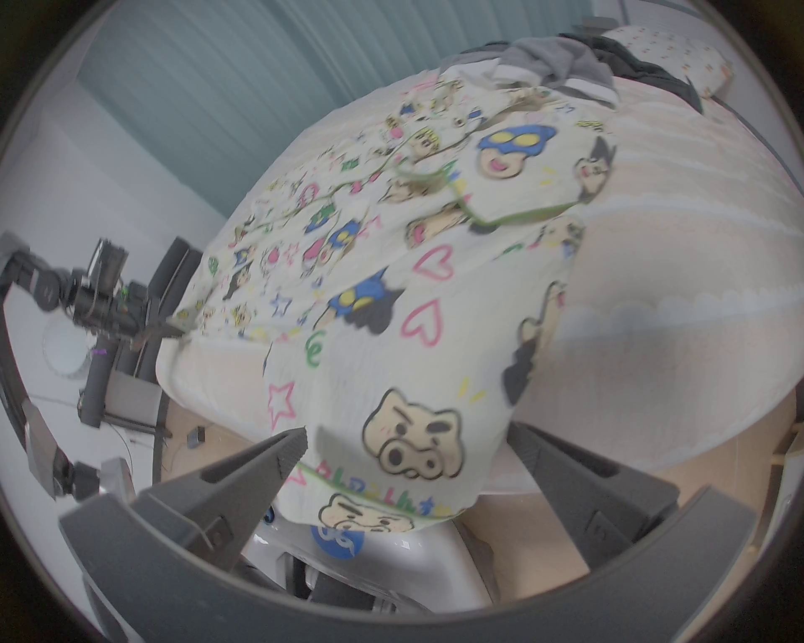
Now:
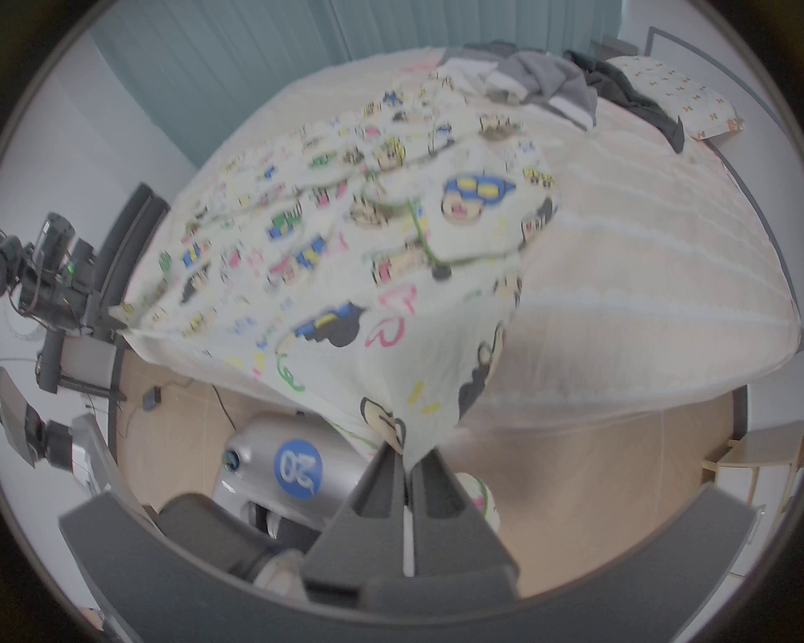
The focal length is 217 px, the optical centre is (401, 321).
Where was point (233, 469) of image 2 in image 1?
[268, 521]
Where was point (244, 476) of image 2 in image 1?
[279, 529]
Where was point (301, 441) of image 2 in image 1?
hidden
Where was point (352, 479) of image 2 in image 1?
[399, 545]
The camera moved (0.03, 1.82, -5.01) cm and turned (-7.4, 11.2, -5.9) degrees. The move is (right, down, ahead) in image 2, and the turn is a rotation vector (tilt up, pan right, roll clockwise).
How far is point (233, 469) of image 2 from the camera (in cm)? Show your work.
In image 1: (268, 521)
Lens distortion: too large to triangulate
Depth by eye ≈ 30.1 cm
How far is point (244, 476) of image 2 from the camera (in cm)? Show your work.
In image 1: (279, 529)
Lens distortion: too large to triangulate
Depth by eye ≈ 29.8 cm
